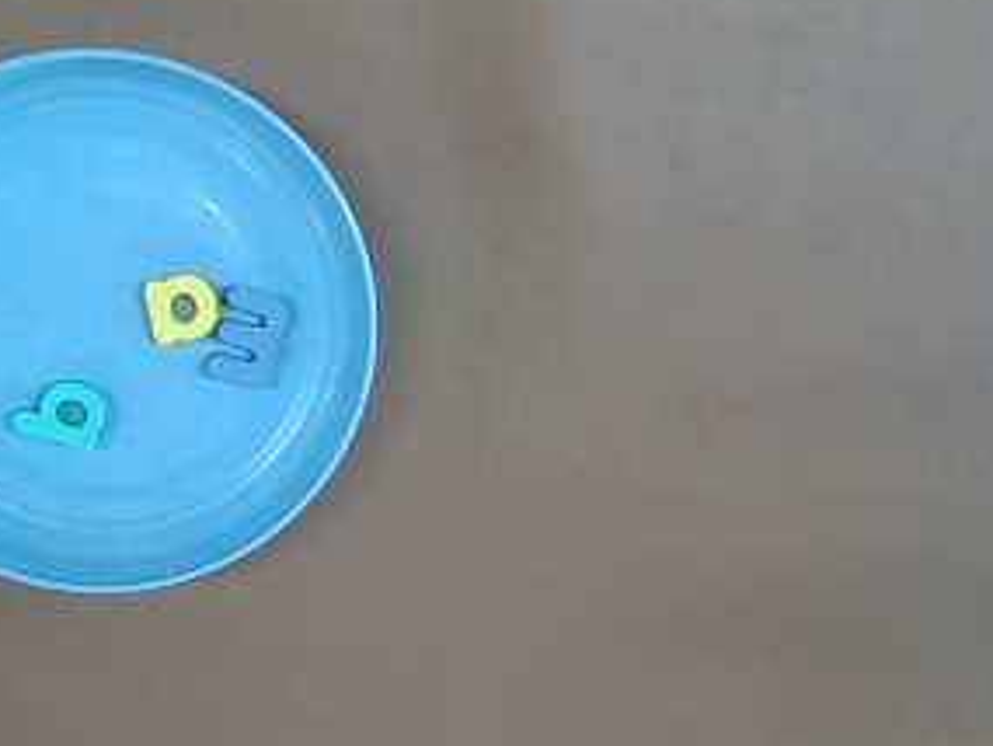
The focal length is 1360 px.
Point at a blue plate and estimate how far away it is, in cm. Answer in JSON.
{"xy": [81, 454], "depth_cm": 51.4}
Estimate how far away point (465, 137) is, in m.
0.52
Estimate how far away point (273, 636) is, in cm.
54.7
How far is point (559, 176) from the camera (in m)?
0.53
